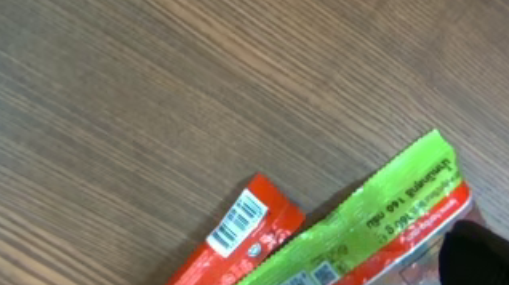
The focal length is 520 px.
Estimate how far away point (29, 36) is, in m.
0.242
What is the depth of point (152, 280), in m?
0.265
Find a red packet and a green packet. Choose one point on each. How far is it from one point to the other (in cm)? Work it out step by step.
Red packet: at (260, 223), depth ≈ 26.3 cm
Green packet: at (410, 200), depth ≈ 26.7 cm
Difference in the image plane ≈ 7.9 cm
Depth difference = 26.7 - 26.3 = 0.4 cm
Distance = sqrt(difference in the image plane^2 + depth difference^2) = sqrt(7.9^2 + 0.4^2) = 7.9 cm
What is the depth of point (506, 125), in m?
0.275
